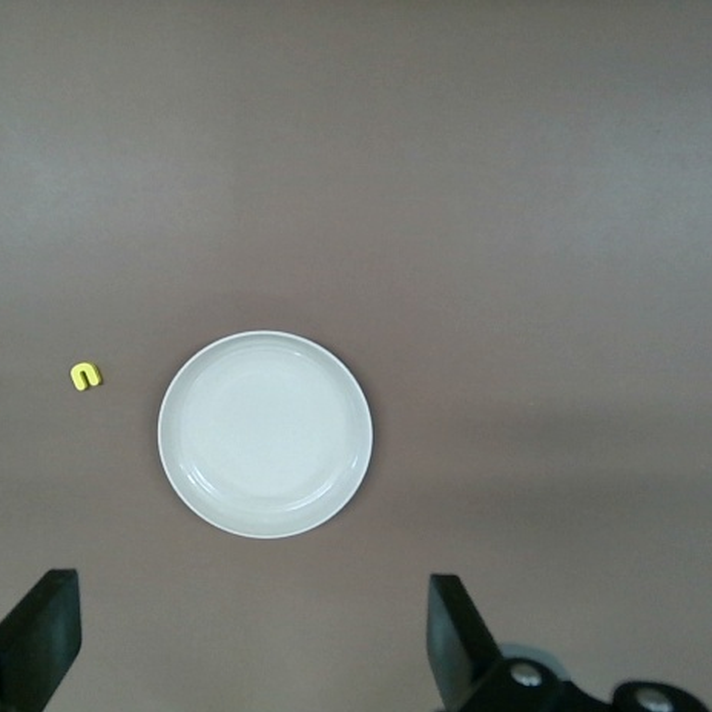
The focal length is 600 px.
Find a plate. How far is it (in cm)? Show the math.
Location: (266, 425)
Endpoints: (158, 435), (372, 435)
Apparent size = 372 - 158 = 214 px
Real size ~ 19.9 cm
Depth = focal length * real size / apparent size = 600 * 19.9 / 214 = 55.8 cm
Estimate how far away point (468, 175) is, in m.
0.530
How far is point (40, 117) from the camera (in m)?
0.533
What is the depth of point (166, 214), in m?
0.543
